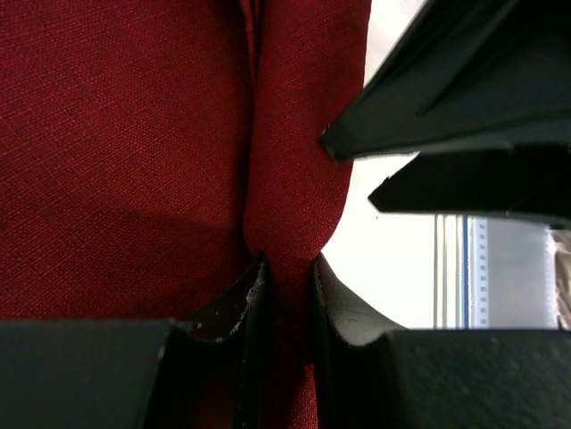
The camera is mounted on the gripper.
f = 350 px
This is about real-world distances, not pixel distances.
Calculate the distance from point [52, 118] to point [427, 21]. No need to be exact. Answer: I'd say 12 centimeters.
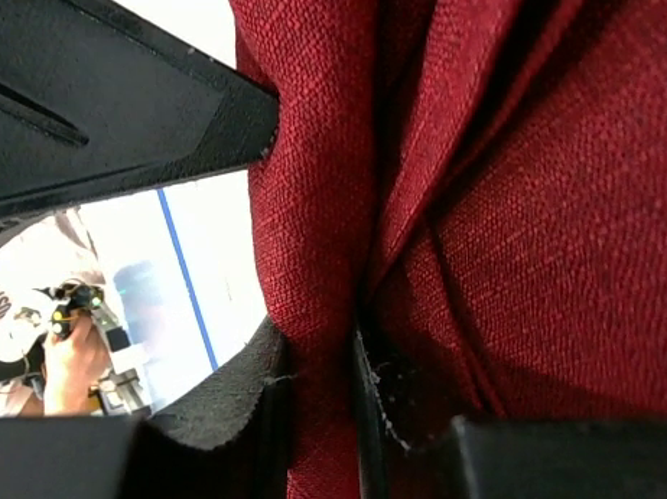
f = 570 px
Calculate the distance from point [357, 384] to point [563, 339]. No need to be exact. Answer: I'd say 4 centimeters.
